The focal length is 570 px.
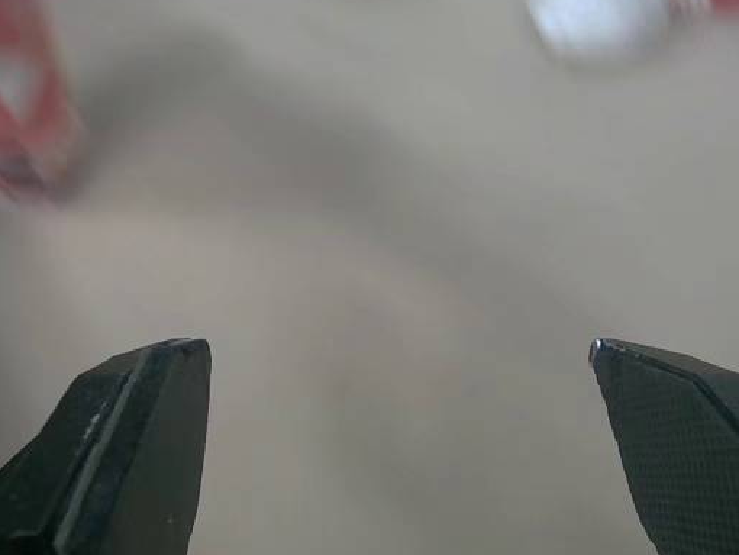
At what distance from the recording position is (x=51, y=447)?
0.195 feet

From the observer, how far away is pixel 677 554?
7.6 centimetres

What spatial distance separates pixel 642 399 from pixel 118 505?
0.074 m

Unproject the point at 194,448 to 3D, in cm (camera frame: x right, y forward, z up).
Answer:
(-2.7, 8.5, -2.6)

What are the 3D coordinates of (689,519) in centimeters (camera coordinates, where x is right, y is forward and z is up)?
(4.2, 7.4, -3.2)

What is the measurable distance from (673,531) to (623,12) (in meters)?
0.300

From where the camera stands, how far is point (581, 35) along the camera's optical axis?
1.017 ft

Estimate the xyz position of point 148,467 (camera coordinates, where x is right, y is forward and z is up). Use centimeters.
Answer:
(-2.6, 6.4, -2.2)

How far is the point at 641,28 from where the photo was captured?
31.0cm

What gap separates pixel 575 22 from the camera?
1.029ft

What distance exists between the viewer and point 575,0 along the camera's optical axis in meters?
0.319

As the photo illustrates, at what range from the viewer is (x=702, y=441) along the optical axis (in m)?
0.072

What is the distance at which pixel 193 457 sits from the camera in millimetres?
84

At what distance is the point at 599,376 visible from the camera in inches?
3.95

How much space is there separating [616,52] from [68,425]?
0.322m
